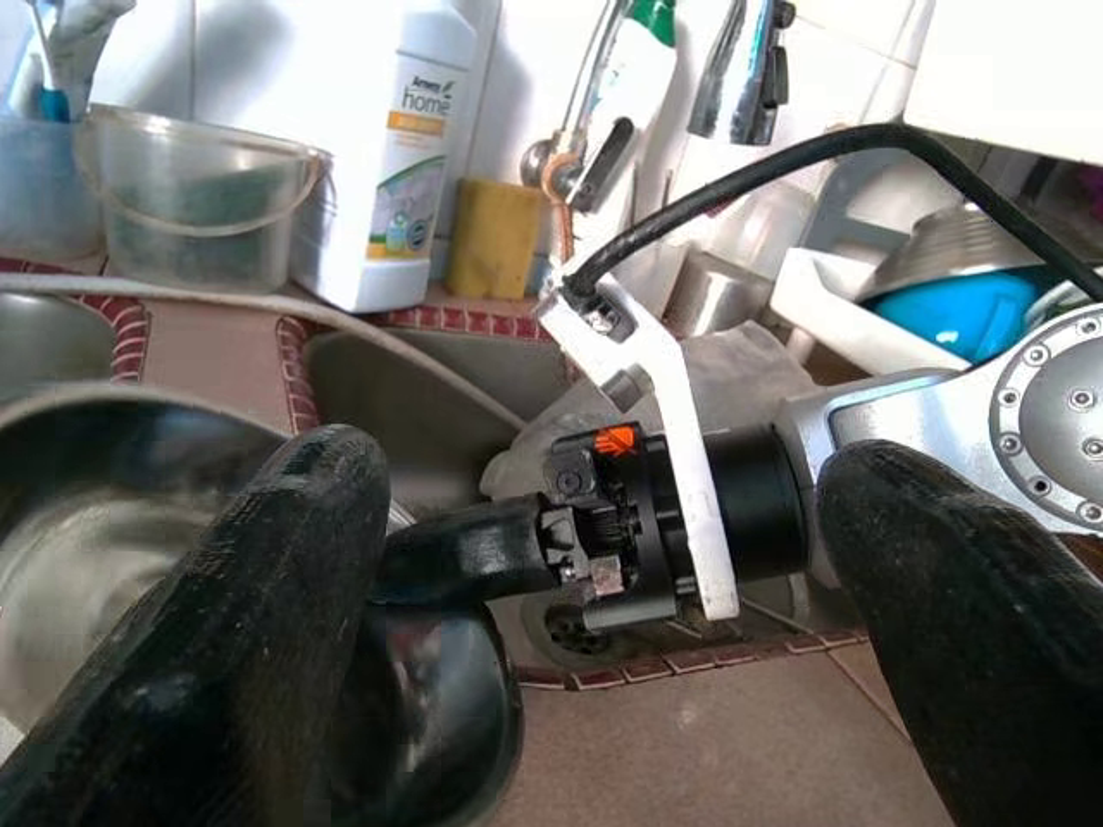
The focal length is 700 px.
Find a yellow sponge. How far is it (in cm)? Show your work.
Pixel: (495, 231)
Edge pixels: (486, 297), (502, 183)
Size in the image = √((502 - 486)² + (297 - 183)²) = 115 px
Physical size ≈ 9.0 cm
Distance = focal length × physical size / size in the image = 700 × 9.0 / 115 = 54.8 cm
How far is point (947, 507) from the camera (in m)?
0.08
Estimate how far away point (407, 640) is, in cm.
19.9
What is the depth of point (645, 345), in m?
0.20
